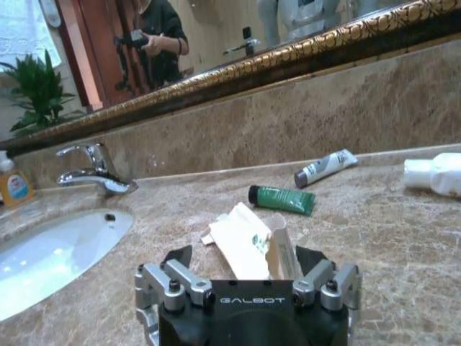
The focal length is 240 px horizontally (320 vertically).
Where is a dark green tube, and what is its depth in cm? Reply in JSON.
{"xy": [276, 198], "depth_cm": 36.0}
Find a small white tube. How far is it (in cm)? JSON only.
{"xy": [335, 162], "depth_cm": 40.7}
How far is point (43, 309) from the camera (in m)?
0.314
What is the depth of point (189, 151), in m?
0.612
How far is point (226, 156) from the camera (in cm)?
56.7
